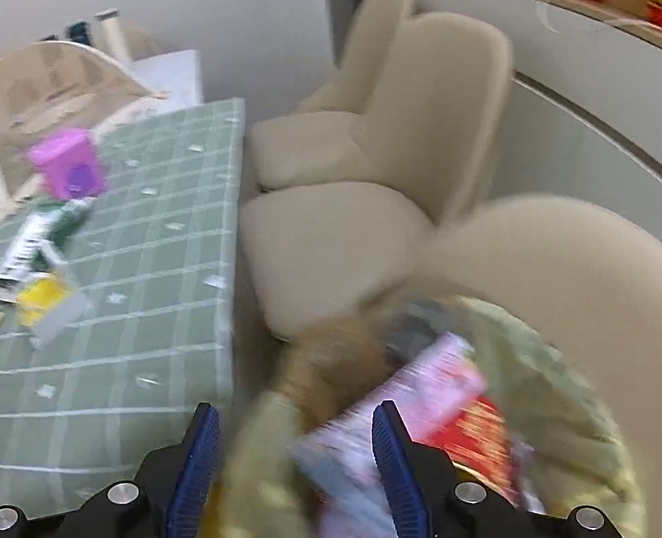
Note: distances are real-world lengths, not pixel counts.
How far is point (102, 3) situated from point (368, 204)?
1740mm

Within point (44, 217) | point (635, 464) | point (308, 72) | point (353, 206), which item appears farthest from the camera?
point (308, 72)

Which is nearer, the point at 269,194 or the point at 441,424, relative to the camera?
the point at 441,424

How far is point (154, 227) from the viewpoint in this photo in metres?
0.423

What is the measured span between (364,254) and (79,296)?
0.619 meters

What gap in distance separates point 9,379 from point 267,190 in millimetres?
912

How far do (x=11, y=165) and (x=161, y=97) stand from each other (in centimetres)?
34.1

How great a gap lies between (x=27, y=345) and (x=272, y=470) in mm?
308

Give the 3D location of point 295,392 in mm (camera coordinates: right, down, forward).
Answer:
(-15, 54, 178)

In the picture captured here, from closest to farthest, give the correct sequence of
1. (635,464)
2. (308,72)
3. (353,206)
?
(635,464) → (353,206) → (308,72)

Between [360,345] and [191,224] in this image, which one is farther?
[191,224]

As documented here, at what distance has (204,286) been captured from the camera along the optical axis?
1.145 ft

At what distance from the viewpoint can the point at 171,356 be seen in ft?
0.971

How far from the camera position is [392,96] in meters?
0.894

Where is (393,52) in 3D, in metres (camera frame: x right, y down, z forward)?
(0.149, -0.497, 0.858)

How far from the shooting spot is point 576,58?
1.923ft

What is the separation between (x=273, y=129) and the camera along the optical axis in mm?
1323

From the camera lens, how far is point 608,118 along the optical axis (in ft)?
1.861

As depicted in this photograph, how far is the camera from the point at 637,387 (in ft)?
0.620

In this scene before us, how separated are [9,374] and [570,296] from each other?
1.480ft

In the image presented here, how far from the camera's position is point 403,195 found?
1.022 metres

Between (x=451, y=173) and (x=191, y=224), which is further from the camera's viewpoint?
(x=451, y=173)

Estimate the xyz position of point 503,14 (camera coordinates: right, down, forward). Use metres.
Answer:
(0.381, -0.556, 0.727)
